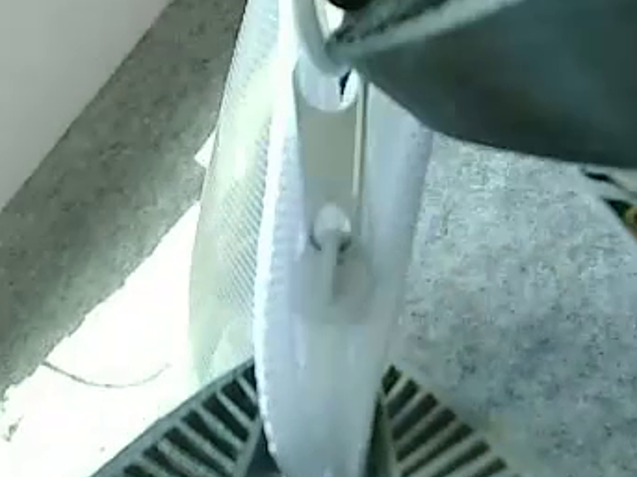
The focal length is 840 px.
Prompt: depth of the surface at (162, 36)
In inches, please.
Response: Roughly 19 in from the viewpoint.

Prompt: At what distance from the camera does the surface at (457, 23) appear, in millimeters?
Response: Depth: 77 mm.

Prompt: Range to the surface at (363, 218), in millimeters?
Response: Its depth is about 107 mm.

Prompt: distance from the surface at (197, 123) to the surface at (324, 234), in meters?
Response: It comes to 0.32 m.

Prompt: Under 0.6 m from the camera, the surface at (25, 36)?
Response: yes

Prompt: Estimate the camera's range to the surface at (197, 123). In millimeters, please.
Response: Estimated at 418 mm.

